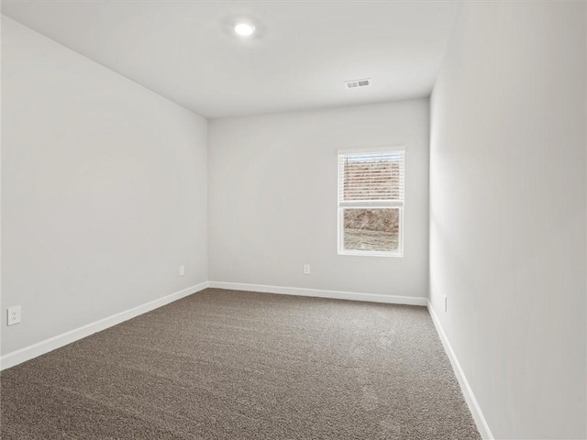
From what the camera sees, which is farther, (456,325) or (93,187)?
(93,187)

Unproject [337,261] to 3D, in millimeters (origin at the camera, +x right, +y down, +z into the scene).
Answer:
(576, 551, 4414)

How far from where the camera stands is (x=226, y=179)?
4910 millimetres

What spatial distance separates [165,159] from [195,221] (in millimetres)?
1004

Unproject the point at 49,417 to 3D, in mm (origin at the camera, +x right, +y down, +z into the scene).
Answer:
(-1337, 1085, 1834)

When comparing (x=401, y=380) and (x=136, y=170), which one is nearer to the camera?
(x=401, y=380)

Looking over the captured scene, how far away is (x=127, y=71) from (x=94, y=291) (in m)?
2.17

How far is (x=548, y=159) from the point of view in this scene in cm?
102

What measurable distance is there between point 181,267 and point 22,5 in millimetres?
2998

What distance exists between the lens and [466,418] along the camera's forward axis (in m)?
1.83

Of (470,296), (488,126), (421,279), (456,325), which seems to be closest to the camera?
(488,126)

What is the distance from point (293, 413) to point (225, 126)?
13.2 ft

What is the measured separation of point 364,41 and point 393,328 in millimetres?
2617

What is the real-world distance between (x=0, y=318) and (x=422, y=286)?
407cm

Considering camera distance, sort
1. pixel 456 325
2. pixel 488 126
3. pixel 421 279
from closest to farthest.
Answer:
pixel 488 126
pixel 456 325
pixel 421 279

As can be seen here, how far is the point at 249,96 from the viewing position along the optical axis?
13.1ft

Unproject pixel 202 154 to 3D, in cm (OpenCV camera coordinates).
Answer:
(-133, -96, 487)

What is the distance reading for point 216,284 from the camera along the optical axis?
4.97 m

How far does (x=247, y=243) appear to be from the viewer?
4.81 metres

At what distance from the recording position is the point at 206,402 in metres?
1.98

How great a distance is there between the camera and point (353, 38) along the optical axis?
2.70m

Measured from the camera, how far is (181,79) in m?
3.51

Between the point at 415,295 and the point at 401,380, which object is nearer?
the point at 401,380
